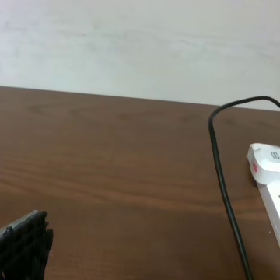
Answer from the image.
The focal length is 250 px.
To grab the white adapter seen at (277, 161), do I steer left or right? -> Right
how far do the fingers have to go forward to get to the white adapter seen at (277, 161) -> ~9 inches
